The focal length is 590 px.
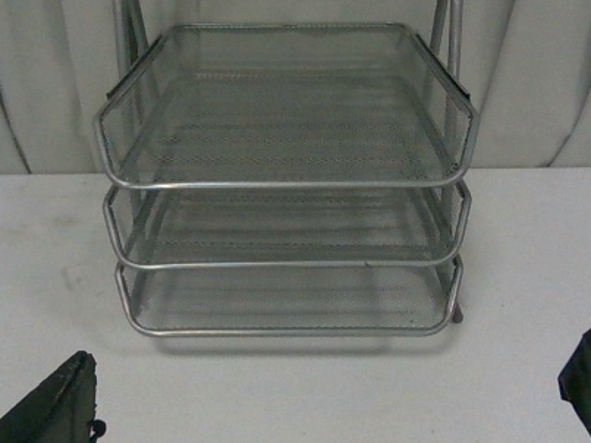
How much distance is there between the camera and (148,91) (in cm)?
55.1

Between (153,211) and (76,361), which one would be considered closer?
(76,361)

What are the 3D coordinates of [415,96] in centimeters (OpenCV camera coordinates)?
(11.9, -12.5, 58.9)

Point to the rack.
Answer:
(283,157)

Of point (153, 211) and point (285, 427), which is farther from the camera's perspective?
point (153, 211)

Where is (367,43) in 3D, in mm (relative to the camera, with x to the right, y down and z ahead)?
(82, -205, 677)

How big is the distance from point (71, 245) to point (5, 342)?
151mm

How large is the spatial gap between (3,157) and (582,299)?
681mm

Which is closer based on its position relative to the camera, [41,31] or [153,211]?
[153,211]

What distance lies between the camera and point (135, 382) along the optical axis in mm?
457

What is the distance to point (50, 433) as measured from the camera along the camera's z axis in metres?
0.079

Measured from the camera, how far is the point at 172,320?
522 mm

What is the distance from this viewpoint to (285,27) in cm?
65.8

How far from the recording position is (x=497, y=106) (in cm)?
71.5

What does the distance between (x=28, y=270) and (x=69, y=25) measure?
0.874ft

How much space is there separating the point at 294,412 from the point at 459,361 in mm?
147

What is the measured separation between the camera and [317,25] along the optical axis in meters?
0.659

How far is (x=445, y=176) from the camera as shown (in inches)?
16.10
